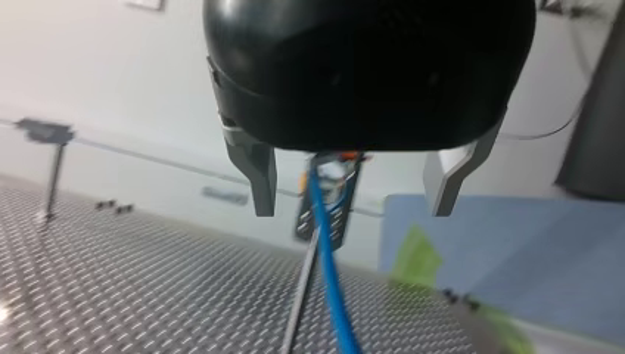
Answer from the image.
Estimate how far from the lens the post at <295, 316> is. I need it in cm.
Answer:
I'd say 27.9 cm.
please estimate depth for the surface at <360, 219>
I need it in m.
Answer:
1.119 m or so.
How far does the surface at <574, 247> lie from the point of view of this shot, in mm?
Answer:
Maybe 927 mm.
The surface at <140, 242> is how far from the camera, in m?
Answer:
I'd say 0.539 m.
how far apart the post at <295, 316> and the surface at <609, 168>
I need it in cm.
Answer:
Roughly 111.7 cm.
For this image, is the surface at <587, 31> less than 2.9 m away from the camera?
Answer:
yes
